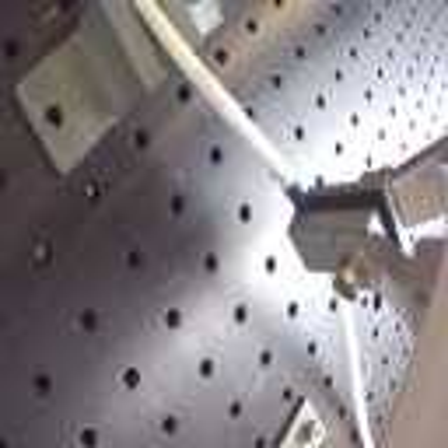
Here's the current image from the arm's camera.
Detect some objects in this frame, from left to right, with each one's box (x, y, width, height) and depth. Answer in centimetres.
1. gray metal bracket: [14, 0, 206, 175], 11.0 cm
2. white rod: [133, 0, 161, 189], 10.5 cm

